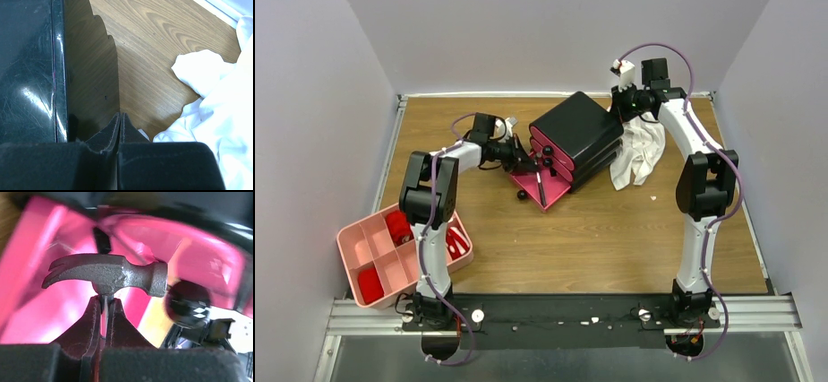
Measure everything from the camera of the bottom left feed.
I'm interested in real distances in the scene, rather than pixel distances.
What distance separates pixel 84,351 from pixel 131,216? Tell me briefly.
Roughly 4.6 cm in a straight line.
Give me the range from the camera to pixel 84,351. Tell me briefly.
Depth: 6.9 cm.
Give the depth of pixel 69,204 relative to the camera. Tell me briefly.
About 8.7 cm.
Compare the depth of pixel 81,322 and pixel 131,216. Which is farther? Answer in a sentence.
The more distant is pixel 81,322.
Would you say pixel 132,339 lies more than 4 cm from where the camera is? Write 1 for yes and 0 for no.
1
Distance between pixel 105,217 and pixel 132,339 please
Tell me briefly.
Approximately 4.7 cm.
How far away from the viewer does pixel 115,199 sit? Tell me briefly.
7.6 cm, roughly.
Tell me the distance between pixel 115,199 and pixel 69,204. Tell me briefly.
approx 2.1 cm
